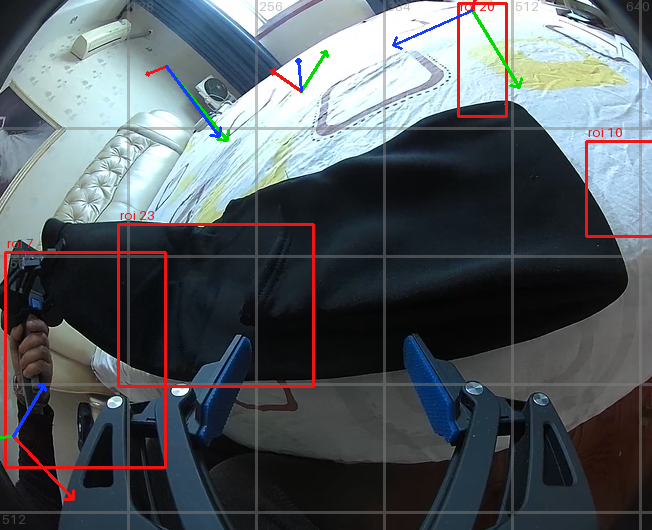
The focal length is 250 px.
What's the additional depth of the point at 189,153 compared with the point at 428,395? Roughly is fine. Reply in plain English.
Something like 46 inches.

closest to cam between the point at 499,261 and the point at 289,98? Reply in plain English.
The point at 499,261 is closer.

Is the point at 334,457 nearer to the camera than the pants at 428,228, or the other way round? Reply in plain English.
the pants at 428,228

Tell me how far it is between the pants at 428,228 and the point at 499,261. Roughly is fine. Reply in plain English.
The distance is about 2 inches.

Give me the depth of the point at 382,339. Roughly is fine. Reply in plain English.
Roughly 5 inches from the viewpoint.

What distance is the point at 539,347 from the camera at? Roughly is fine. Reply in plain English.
Roughly 4 inches.

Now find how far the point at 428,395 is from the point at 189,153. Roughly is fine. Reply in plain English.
I get 64 inches.

